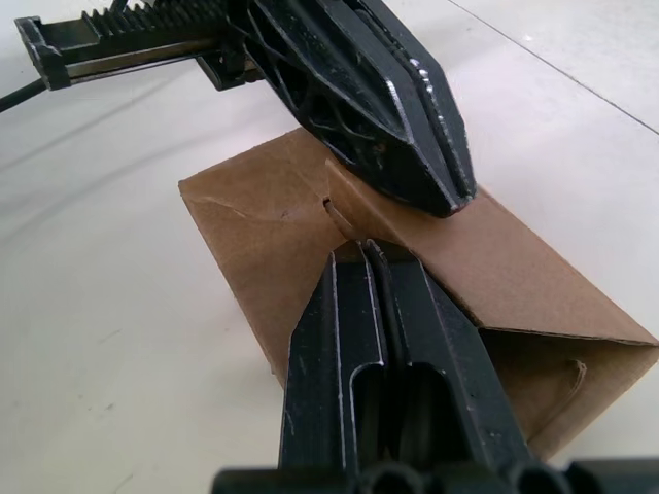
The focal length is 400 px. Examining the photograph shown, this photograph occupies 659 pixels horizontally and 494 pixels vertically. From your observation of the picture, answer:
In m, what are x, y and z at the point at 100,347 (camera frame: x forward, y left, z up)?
(0.153, 0.087, -0.040)

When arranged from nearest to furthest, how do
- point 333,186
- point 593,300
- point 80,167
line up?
1. point 593,300
2. point 333,186
3. point 80,167

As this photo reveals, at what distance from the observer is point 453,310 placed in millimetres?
73

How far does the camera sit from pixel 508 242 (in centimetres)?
9.2

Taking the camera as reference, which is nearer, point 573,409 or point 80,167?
point 573,409

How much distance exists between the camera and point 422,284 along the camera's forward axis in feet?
0.256

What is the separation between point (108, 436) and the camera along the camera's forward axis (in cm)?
13.6

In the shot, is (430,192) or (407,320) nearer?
(407,320)

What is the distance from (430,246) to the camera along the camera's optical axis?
9.3cm

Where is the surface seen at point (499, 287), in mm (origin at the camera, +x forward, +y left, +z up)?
(86, -37, -10)

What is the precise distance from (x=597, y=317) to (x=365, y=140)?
0.202 feet

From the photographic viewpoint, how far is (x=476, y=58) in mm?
255

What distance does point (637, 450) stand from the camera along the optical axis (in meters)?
0.108

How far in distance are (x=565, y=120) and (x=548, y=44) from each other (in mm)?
77

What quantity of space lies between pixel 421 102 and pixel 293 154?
5.1 centimetres

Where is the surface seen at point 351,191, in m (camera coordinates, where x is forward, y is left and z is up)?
(0.105, -0.006, 0.013)

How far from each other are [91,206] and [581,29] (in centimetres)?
32.3

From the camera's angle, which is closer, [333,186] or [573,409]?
[573,409]

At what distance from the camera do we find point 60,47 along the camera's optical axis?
0.324ft

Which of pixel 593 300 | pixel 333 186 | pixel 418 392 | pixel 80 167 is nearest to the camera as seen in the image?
pixel 418 392

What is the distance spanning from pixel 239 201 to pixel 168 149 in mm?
118

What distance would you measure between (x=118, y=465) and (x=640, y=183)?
249 mm

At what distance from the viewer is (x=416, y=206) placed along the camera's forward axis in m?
0.096
